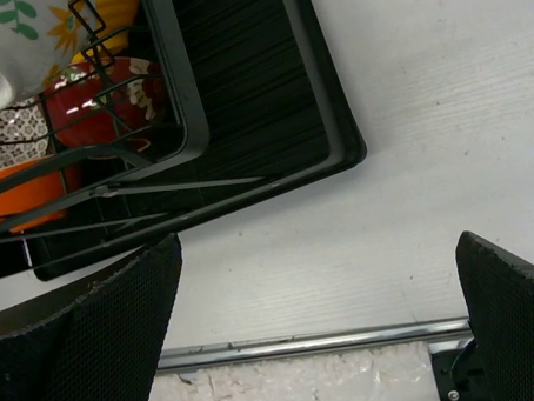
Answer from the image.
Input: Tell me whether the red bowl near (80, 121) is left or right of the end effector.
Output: Left
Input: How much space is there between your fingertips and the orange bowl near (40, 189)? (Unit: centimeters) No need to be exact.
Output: 38 centimeters
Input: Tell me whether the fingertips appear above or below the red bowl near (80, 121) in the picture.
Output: Below
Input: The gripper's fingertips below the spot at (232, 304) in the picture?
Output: No
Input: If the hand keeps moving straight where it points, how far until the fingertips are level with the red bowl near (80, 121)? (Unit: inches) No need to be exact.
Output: 8 inches
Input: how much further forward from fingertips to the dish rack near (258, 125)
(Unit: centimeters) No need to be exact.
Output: 25 centimeters
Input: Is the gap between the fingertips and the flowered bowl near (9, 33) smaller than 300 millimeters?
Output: Yes
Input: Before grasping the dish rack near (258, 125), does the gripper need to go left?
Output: Yes
